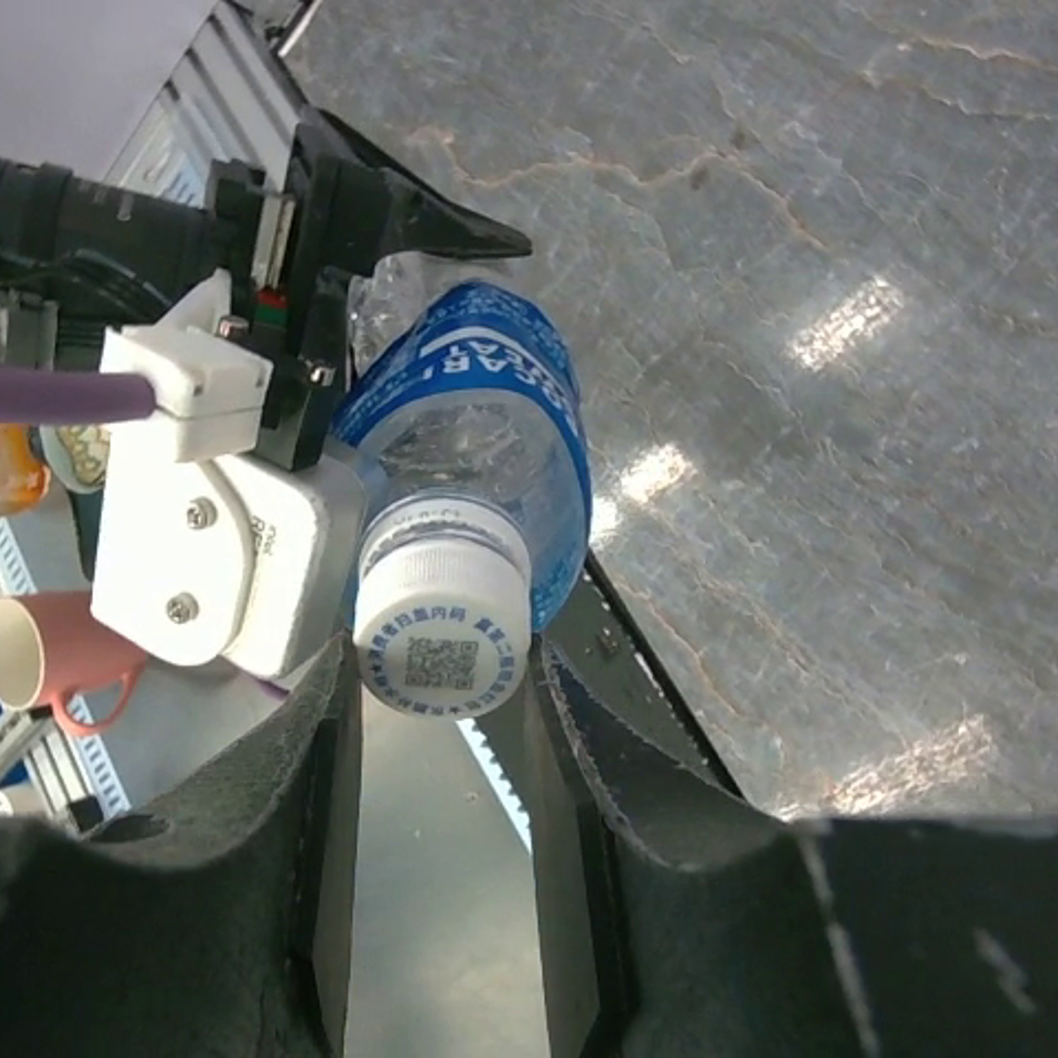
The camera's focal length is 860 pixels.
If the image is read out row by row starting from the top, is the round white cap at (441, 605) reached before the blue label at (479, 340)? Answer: No
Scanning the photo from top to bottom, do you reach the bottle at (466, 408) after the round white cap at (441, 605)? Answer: No
